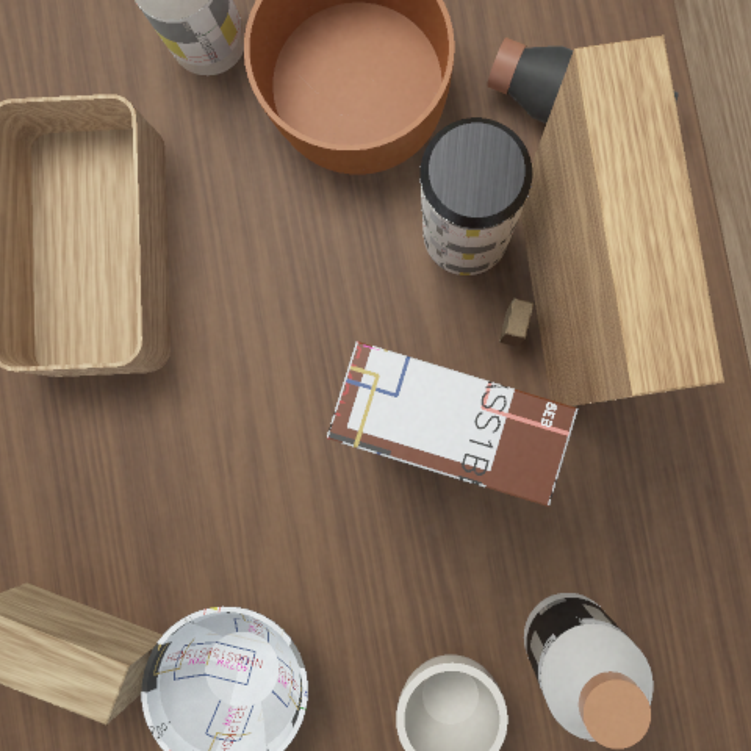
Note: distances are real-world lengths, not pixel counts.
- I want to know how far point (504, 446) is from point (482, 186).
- roughly 12.6 cm
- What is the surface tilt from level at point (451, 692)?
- roughly 0°
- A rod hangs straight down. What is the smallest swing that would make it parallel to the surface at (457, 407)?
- roughly 90°
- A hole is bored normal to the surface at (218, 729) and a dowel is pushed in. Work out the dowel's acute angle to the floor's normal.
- roughly 61°
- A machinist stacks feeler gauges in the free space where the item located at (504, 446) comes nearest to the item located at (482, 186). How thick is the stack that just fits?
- roughly 6.9 cm
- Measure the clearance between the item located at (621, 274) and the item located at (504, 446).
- roughly 1.3 cm
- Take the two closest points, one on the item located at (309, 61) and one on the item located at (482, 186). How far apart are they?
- roughly 2.9 cm
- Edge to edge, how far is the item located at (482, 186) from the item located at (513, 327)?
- roughly 2.7 cm
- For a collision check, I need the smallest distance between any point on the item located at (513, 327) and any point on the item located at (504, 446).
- roughly 3.7 cm
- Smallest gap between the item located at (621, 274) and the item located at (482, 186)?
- roughly 0.9 cm
